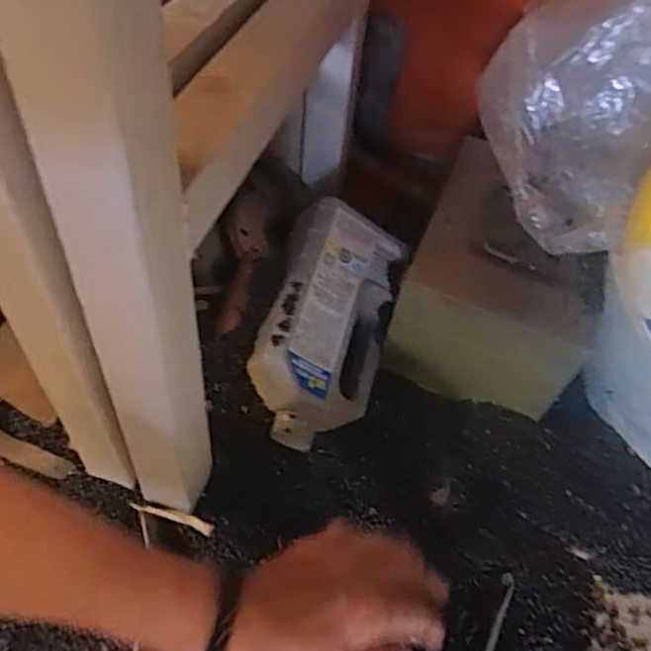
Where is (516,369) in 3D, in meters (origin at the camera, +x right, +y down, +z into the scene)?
(0.155, 0.036, 0.500)

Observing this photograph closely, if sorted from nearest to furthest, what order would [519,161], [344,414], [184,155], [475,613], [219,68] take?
[184,155] < [219,68] < [475,613] < [519,161] < [344,414]

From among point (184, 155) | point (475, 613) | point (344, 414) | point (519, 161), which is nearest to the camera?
point (184, 155)

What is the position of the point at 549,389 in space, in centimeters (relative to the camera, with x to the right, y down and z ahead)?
(18.2, 5.2, 50.2)

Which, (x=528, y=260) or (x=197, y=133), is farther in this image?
(x=528, y=260)

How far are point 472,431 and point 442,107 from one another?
36.7 centimetres

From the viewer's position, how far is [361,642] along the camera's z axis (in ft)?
1.069

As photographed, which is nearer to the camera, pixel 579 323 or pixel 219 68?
pixel 219 68

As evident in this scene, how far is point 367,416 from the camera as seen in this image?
0.531 m

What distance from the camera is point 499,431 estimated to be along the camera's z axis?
1.755 ft

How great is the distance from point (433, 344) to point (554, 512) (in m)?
0.164

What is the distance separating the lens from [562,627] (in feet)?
1.464

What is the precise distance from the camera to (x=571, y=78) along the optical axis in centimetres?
45.9

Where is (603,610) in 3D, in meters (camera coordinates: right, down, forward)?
(0.207, 0.213, 0.461)

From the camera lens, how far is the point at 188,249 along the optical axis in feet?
1.001

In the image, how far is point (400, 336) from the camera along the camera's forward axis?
0.531 m

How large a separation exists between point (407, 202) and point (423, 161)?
0.050 m

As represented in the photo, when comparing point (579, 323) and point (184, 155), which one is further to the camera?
point (579, 323)

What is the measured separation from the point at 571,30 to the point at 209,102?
28.3 cm

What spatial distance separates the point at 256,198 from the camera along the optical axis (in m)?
0.648

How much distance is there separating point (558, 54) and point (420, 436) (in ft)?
1.037

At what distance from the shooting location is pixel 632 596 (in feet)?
1.531

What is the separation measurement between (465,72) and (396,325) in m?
0.308
